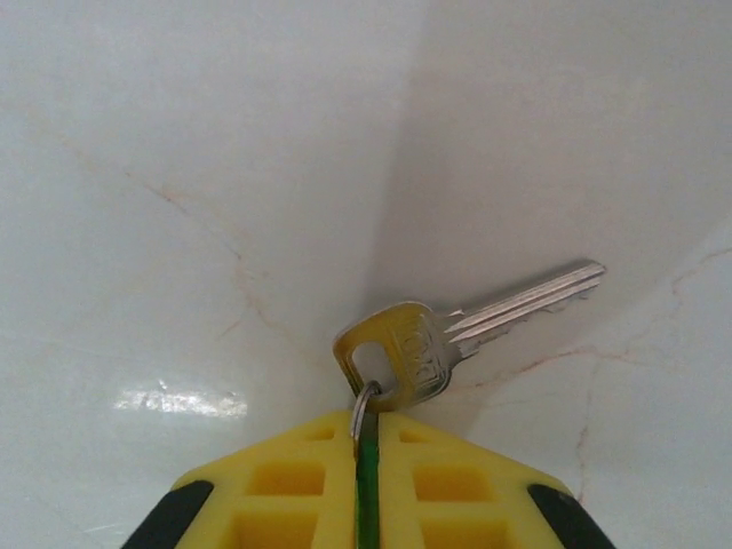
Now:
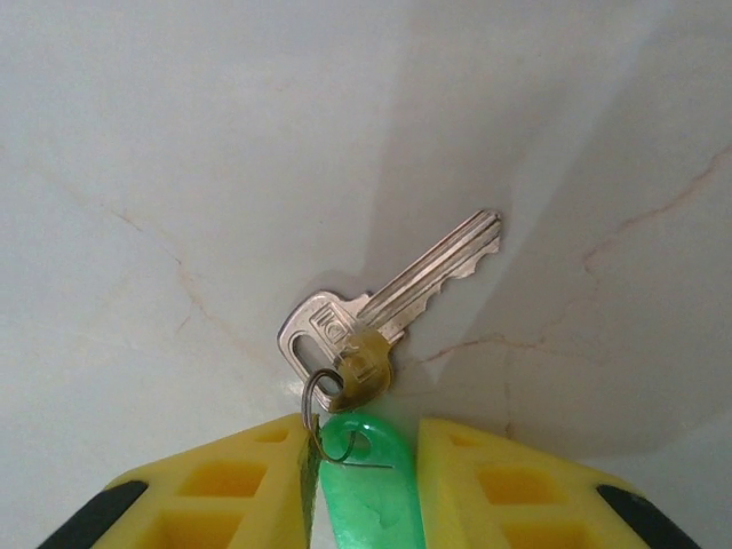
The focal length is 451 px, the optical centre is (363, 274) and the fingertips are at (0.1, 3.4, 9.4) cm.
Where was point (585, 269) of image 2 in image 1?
[669, 291]
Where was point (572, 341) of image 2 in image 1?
[650, 353]
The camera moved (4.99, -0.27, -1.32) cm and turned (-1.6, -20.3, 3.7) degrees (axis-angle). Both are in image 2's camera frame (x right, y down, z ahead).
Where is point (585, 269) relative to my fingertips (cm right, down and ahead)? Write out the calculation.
Match in image 1: (669, 291)
Lens distortion: small
Corrected for the turn = (669, 291) rotated by (1.6, 20.3, -3.7) degrees = (994, 248)
Shift in x = 994 - 585 = 409 px
Pixels from centre = 994 - 363 = 631 px
Depth = (focal length · move right - pixels from centre · move ahead) / shift = (451 · 4.99 - 631 · (-1.32)) / 409 = (2250.49 - (-832.92)) / 409 = 3083.41 / 409 = 7.5 cm
Right of the camera = (x - centre x) · depth / focal length = (585 - 363) · 7.5 / 451 = 3.7 cm
Down from the camera = (y - centre y) · depth / focal length = (269 - 274) · 7.5 / 451 = -0.1 cm
From the fingertips = (right, down, depth) - fingertips = (3.7, -0.1, 7.5) - (0.1, 3.4, 9.4) = (3.6, -3.5, -1.9) cm
Would the fingertips close on that exact spot? no
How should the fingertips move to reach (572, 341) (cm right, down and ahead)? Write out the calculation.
Match in image 1: (650, 353)
Lens distortion: small
Corrected for the turn = (650, 353) rotated by (1.6, 20.3, -3.7) degrees = (961, 336)
Shift in x = 961 - 572 = 389 px
Pixels from centre = 961 - 363 = 598 px
Depth = (focal length · move right - pixels from centre · move ahead) / shift = (451 · 4.99 - 598 · (-1.32)) / 389 = (2250.49 - (-789.36)) / 389 = 3039.85 / 389 = 7.8 cm
Right of the camera = (x - centre x) · depth / focal length = (572 - 363) · 7.8 / 451 = 3.6 cm
Down from the camera = (y - centre y) · depth / focal length = (341 - 274) · 7.8 / 451 = 1.2 cm
From the fingertips = (right, down, depth) - fingertips = (3.6, 1.2, 7.8) - (0.1, 3.4, 9.4) = (3.5, -2.2, -1.6) cm
Would the fingertips close on that exact spot? no
